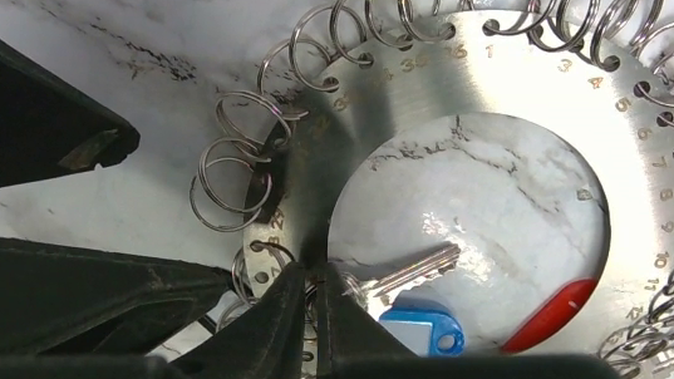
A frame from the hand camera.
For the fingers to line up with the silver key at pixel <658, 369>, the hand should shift 0.12 meters right.
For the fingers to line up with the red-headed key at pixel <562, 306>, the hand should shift 0.08 meters right.
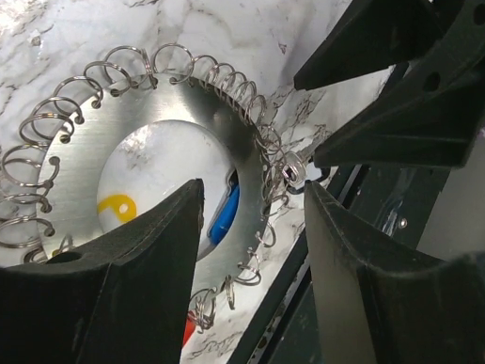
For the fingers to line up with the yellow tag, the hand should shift 0.07 meters left.
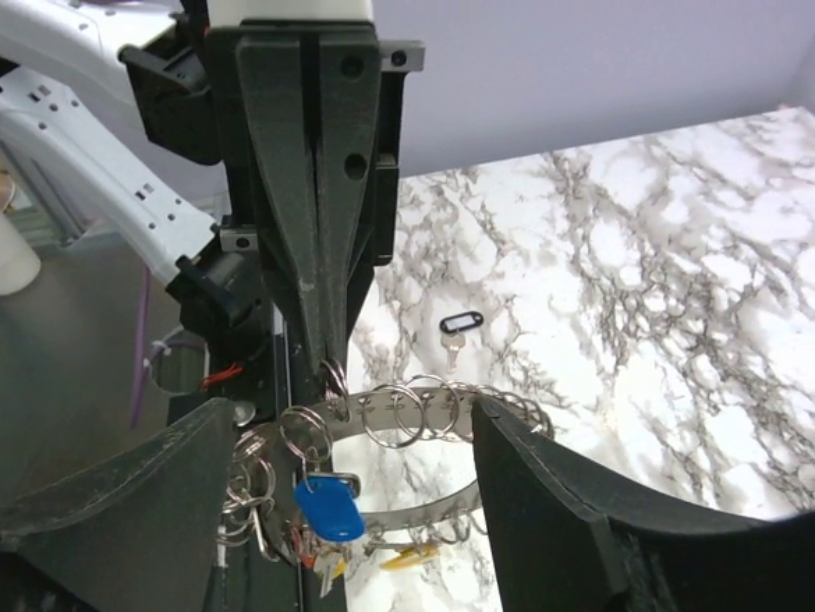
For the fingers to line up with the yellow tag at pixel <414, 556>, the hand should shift 0.04 meters right.
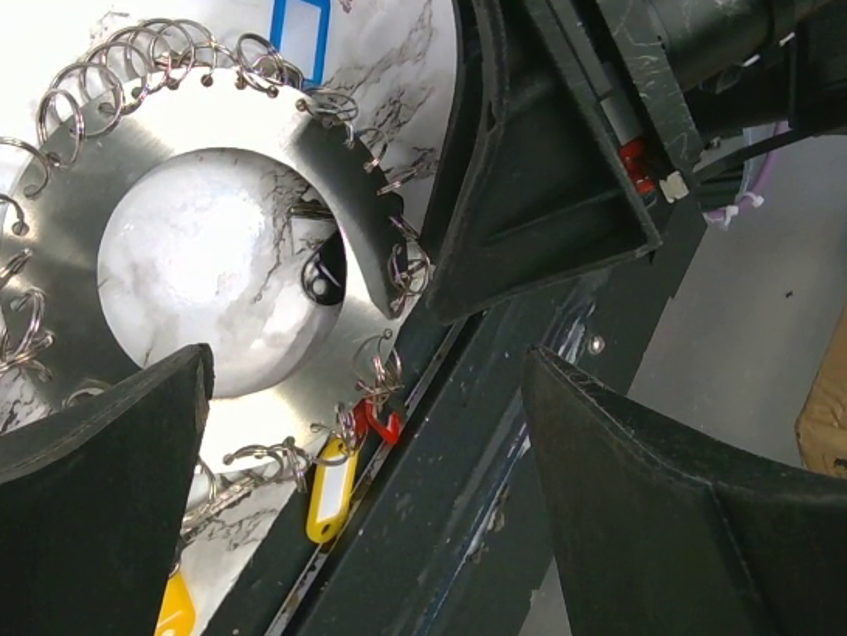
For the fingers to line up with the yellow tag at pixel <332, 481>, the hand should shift 0.02 meters left.
